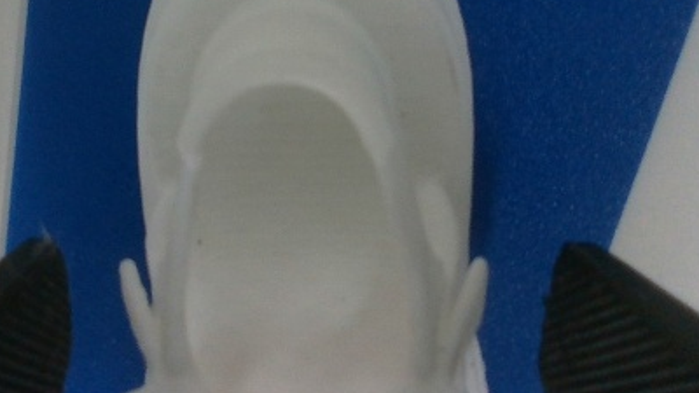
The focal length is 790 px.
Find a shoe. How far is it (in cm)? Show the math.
Location: (304, 116)
Edges: (138, 139), (470, 139)
Size in the image = 470 − 138 = 332 px
Physical size ≈ 6.4 cm
Depth = focal length × physical size ÷ size in the image = 790 × 6.4 ÷ 332 = 15.2 cm
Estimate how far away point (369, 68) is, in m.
0.142
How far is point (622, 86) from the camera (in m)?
0.150
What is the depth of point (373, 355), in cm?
15.5
